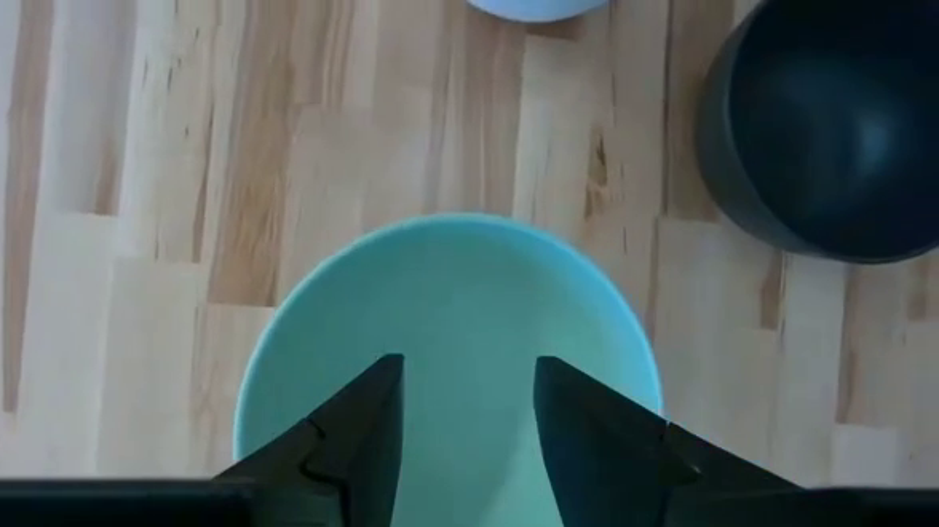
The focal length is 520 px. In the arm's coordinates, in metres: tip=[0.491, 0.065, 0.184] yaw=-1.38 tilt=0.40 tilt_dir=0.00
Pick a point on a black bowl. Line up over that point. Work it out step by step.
Black bowl: at (816, 133)
Spot straight below the gripper: (423, 337)
Gap right in the image: about 0.242 m
Gap up in the image: about 0.123 m
Image right, in the arm's axes = (cos(yaw), sin(yaw)) = (cos(-1.38), sin(-1.38)) = (0.190, -0.982)
Image up, in the arm's axes = (-sin(yaw), cos(yaw)) = (0.982, 0.190)
Move = gap right * image right + gap up * image up = 0.242 * (0.190, -0.982) + 0.123 * (0.982, 0.190) = (0.167, -0.214) m
Goal = tip + move = (0.491, 0.065) + (0.167, -0.214) = (0.658, -0.149) m
Distance to move = sqrt(0.167^2 + (-0.214)^2) = 0.271 m
Lined up before the move (within 0.02 m)? 0.271 >= 0.02, so no
